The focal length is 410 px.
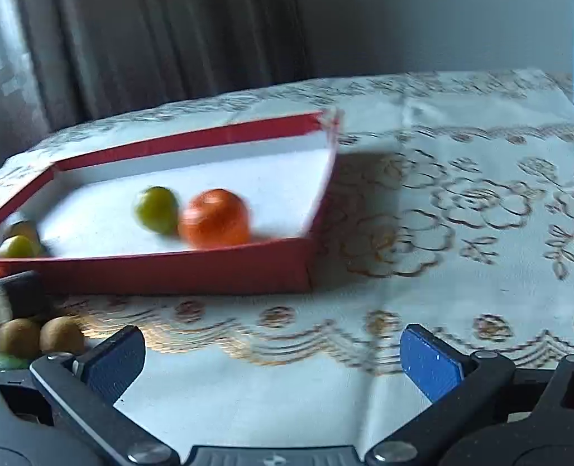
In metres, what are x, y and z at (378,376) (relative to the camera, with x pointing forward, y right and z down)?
(0.167, 0.039, 0.061)

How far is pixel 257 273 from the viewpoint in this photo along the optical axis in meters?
0.216

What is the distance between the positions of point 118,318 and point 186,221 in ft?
0.239

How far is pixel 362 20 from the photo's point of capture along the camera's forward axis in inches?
43.90

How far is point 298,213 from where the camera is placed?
289 millimetres

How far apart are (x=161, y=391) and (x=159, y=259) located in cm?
7.2

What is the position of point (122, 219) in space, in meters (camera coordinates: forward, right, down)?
(0.335, -0.139, -0.012)

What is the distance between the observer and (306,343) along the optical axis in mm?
191

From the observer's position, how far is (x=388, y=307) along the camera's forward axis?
0.656 ft

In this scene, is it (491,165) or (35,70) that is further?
(35,70)

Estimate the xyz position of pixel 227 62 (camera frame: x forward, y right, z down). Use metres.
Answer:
(1.111, -0.166, -0.483)

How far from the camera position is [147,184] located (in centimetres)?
38.4

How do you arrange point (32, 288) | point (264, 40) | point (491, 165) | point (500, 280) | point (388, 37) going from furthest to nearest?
point (264, 40), point (388, 37), point (491, 165), point (32, 288), point (500, 280)

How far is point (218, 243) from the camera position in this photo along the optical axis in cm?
24.8

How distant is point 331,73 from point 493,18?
0.570 m

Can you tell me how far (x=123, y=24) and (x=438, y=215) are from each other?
883 mm

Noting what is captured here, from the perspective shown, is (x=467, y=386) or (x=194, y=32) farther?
(x=194, y=32)

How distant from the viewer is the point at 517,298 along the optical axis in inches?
7.25

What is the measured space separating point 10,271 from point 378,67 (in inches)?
45.90

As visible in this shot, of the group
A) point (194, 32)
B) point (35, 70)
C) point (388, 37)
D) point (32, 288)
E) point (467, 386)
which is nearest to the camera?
point (467, 386)

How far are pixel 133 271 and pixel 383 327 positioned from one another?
0.460 ft

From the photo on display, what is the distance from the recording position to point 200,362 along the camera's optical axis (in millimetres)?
193

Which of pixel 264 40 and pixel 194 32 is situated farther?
pixel 264 40
